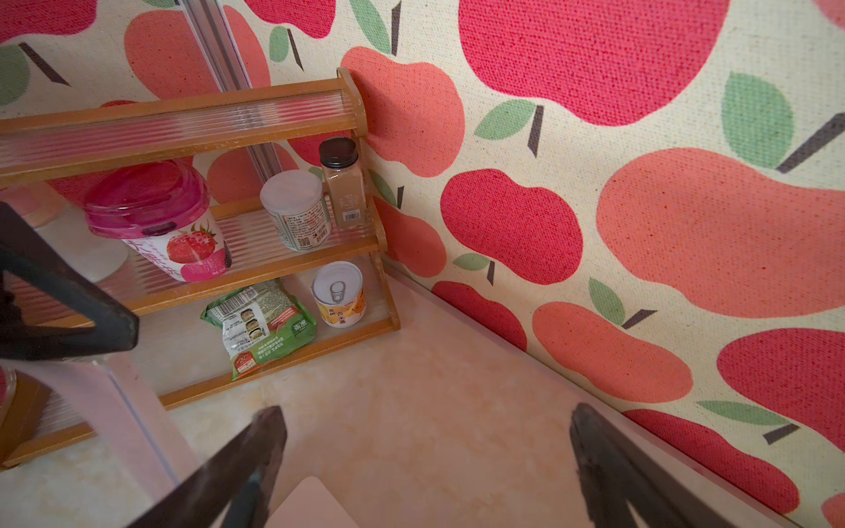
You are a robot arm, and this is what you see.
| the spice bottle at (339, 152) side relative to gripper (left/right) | left |
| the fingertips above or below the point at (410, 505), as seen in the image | above |
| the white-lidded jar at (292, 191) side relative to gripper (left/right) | left |
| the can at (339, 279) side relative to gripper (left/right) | left |
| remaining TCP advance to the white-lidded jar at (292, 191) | 0.28 metres |
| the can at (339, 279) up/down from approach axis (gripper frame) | down 0.14 metres |
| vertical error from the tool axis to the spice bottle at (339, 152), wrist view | up 0.03 metres |
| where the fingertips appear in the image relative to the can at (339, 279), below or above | below |
